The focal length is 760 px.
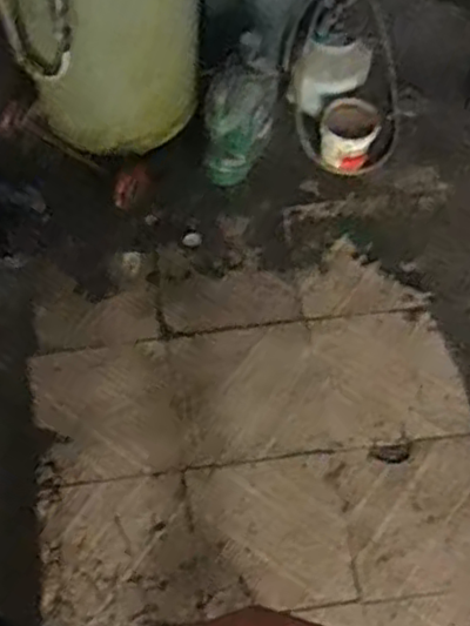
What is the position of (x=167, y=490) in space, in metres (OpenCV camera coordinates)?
(-0.138, 0.363, 1.510)

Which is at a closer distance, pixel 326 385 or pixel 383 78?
pixel 326 385

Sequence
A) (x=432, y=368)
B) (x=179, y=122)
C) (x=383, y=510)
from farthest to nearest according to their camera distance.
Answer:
(x=179, y=122)
(x=432, y=368)
(x=383, y=510)

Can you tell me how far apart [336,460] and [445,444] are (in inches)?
8.91

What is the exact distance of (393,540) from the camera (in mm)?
1479

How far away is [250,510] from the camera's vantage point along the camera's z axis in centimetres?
150.0

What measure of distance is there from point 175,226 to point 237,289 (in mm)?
227

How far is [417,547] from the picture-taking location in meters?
1.475

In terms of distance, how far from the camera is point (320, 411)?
160.1cm

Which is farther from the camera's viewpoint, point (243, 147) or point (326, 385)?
point (243, 147)

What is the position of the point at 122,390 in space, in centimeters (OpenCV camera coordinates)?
(-24.2, 16.8, 161.5)

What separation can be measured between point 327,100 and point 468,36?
2.222 feet

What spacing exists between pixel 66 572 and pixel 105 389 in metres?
0.395

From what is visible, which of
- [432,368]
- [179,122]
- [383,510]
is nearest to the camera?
[383,510]

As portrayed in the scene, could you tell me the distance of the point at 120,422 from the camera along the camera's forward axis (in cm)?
157.5

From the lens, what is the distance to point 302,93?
1856mm

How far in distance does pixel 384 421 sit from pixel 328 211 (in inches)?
20.90

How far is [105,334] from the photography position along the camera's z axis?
66.67 inches

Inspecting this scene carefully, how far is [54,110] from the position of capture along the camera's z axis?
5.524 ft

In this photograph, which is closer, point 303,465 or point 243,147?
point 303,465

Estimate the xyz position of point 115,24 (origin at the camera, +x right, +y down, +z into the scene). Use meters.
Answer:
(-0.228, -0.541, 1.499)

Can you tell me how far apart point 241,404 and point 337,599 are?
443 mm

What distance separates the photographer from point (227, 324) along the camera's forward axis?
1728 millimetres
